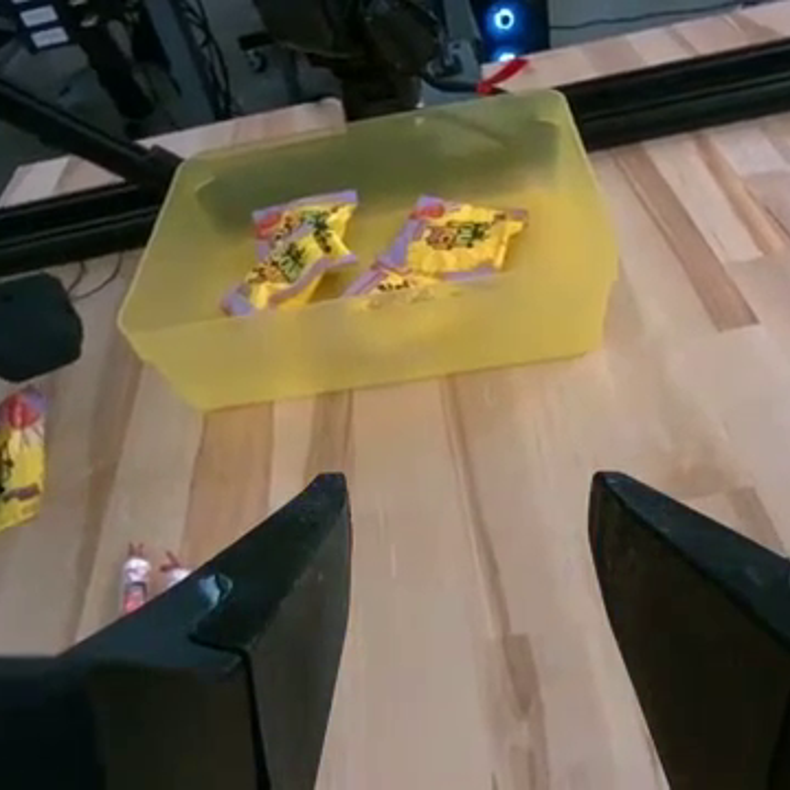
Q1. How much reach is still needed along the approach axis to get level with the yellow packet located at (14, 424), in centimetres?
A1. 27.3

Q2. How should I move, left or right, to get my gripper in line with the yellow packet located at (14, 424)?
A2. left

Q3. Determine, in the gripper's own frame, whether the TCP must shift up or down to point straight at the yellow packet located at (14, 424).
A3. down

